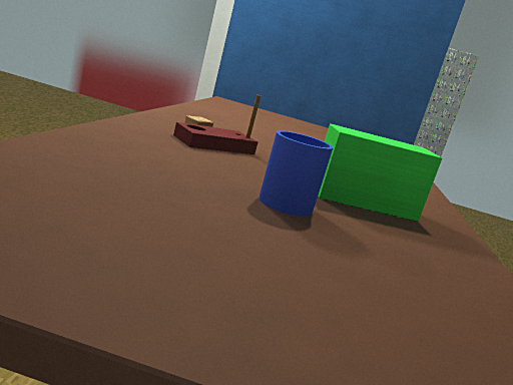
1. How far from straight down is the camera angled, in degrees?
74
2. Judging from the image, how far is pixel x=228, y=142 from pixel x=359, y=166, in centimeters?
21.3
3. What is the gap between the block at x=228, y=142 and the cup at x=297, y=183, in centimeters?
17.5
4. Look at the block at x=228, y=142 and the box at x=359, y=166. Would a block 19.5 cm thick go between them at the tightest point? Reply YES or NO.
NO
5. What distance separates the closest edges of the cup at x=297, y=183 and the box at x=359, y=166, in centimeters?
4.6
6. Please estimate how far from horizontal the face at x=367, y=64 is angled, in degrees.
90
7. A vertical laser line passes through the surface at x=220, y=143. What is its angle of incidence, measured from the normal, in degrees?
90
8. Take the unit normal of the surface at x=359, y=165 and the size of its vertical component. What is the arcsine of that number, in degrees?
0
